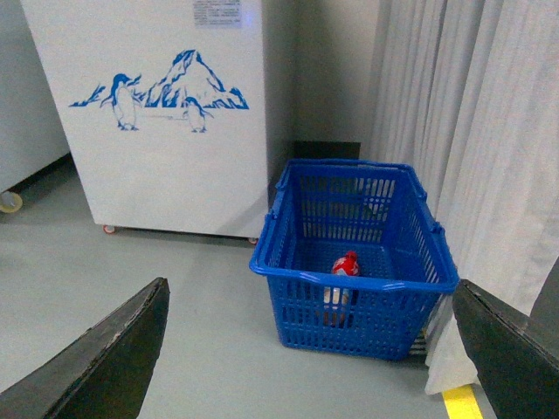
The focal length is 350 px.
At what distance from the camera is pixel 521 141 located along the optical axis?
0.401 metres

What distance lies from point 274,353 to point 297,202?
15.31 inches

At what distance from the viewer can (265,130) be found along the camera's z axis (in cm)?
76.9

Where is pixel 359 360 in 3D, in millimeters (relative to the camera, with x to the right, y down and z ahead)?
(159, 295, 692)

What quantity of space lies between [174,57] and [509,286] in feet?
2.384

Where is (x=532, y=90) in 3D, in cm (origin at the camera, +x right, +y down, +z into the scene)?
(27.4, -13.4, 37.3)

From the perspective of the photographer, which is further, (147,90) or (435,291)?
(147,90)

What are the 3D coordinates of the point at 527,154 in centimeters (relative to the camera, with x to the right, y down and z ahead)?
(29.1, -7.0, 40.3)

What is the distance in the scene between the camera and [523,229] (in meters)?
0.450

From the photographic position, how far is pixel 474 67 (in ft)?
1.673

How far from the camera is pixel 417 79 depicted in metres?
0.784

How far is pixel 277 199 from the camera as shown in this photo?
749 millimetres

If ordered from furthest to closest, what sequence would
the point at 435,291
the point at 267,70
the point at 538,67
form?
the point at 267,70 → the point at 435,291 → the point at 538,67

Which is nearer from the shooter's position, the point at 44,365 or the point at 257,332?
the point at 44,365

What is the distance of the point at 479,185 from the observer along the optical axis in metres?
0.486

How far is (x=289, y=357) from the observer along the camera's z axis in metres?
0.697

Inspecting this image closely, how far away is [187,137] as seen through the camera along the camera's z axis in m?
0.796

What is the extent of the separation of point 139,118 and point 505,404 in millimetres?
837

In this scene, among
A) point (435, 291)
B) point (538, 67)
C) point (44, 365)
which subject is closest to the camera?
point (44, 365)

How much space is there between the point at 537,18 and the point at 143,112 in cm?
70.8

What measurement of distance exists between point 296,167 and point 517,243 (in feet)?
1.712

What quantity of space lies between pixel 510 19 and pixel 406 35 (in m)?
0.488
